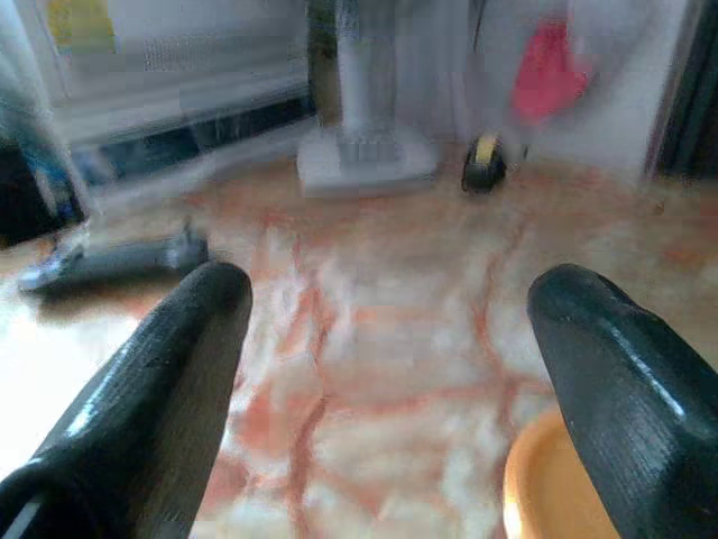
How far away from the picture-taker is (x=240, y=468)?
0.326m

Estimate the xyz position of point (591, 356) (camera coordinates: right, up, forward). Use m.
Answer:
(0.039, -0.015, 0.076)

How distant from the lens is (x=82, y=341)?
1.518 ft

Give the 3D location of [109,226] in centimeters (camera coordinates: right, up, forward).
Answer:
(-39.9, 6.2, 70.4)

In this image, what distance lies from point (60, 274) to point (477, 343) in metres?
0.476

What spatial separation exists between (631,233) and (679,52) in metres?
0.397

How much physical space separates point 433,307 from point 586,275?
0.382 meters

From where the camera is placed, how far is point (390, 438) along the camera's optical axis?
34.0 centimetres

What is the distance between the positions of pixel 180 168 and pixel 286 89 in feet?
1.100

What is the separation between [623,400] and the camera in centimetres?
6.8

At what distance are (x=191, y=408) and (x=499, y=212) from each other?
2.062ft

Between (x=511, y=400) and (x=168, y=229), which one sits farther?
(x=168, y=229)

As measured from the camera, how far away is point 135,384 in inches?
2.43

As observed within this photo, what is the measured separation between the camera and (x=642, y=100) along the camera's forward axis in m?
0.774

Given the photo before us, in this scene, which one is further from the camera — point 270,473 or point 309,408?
point 309,408

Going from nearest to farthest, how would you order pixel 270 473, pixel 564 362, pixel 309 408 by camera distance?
pixel 564 362 → pixel 270 473 → pixel 309 408

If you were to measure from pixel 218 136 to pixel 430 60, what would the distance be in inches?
18.60

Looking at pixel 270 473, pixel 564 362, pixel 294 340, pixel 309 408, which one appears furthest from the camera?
pixel 294 340

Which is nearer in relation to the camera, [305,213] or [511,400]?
[511,400]

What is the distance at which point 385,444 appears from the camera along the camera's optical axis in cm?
33.6

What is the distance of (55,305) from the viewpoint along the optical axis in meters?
0.526

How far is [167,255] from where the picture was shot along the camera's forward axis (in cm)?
53.1

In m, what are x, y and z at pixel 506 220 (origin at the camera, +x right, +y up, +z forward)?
(0.199, 0.063, 0.626)
